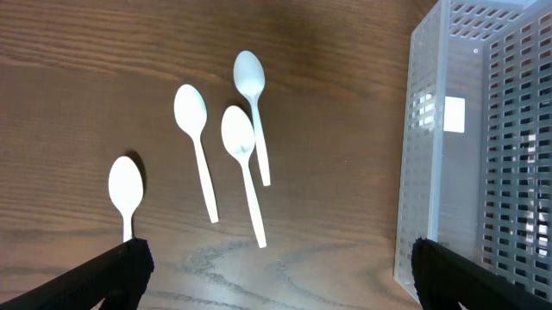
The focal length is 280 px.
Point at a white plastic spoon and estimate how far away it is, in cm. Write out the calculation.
Pixel: (125, 186)
Endpoints: (120, 156), (131, 224)
Apparent size = √((131 − 120)² + (224 − 156)²) = 69 px
Real size ≈ 8.0 cm
Distance from the camera = focal length × real size / apparent size = 280 × 8.0 / 69 = 32.5 cm
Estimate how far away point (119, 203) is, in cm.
31.6
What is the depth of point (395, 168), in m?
0.35
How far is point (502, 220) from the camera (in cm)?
31.7
